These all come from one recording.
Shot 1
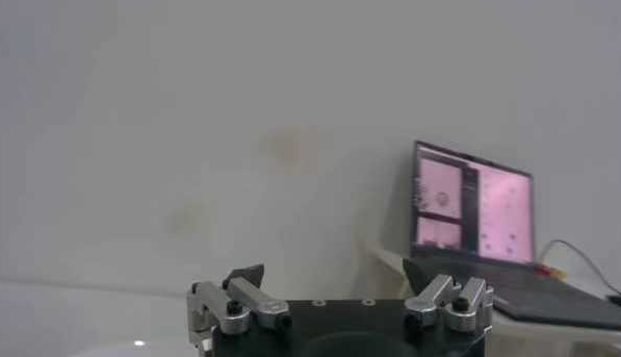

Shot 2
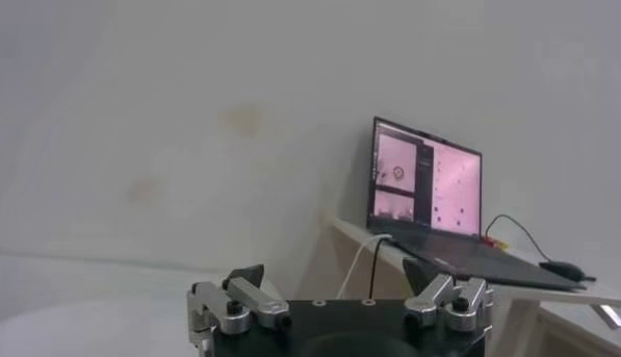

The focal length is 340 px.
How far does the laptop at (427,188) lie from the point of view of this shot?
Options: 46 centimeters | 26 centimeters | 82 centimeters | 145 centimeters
82 centimeters
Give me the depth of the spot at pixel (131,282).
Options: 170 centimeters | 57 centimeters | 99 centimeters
57 centimeters
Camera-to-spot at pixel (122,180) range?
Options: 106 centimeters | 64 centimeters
64 centimeters
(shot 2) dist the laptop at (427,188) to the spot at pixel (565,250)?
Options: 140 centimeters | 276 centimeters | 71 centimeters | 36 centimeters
71 centimeters
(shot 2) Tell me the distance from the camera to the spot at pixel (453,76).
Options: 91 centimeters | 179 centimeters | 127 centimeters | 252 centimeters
91 centimeters
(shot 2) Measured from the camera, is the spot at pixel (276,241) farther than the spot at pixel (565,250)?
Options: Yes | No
No
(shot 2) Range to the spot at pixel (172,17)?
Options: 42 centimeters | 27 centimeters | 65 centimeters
65 centimeters
